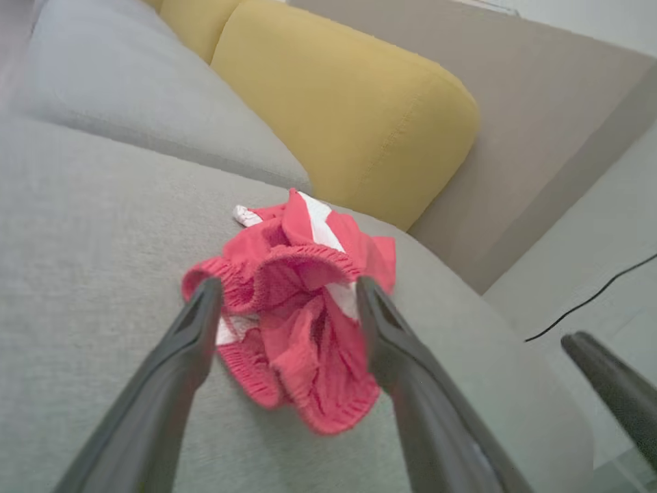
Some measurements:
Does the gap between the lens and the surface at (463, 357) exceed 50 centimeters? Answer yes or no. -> No.
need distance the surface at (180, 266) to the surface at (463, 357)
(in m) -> 0.309 meters.
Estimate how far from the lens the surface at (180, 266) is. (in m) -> 0.223 meters.
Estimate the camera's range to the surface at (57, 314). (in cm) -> 14.7 centimeters.
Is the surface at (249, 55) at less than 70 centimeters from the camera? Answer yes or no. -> No.
